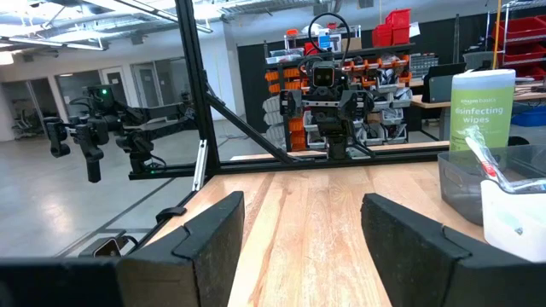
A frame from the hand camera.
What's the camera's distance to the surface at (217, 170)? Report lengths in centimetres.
About 80.5cm
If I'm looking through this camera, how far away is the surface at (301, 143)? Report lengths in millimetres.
About 2700mm
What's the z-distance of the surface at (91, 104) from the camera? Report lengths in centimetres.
About 77.2cm
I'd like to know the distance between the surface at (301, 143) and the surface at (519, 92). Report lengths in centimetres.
About 174.7cm
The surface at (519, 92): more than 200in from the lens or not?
No
